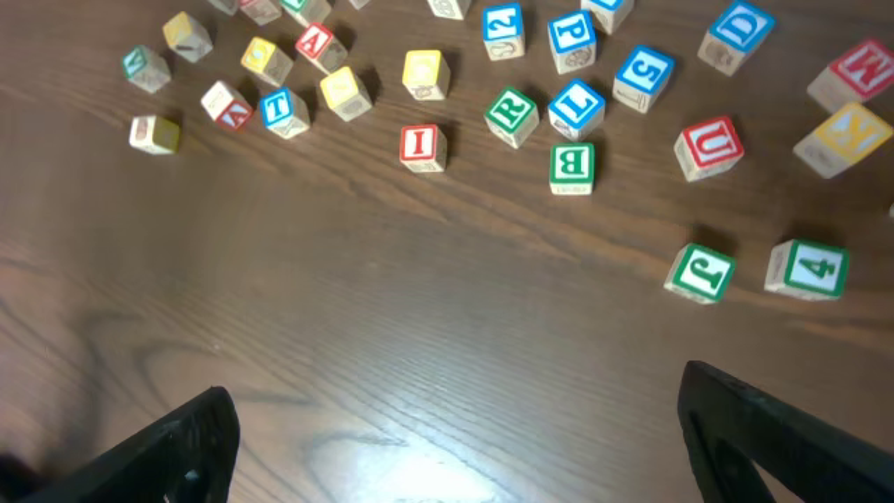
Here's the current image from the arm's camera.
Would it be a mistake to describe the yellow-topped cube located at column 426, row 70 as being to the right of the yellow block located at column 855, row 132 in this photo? Yes
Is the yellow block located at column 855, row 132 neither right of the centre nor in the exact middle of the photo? No
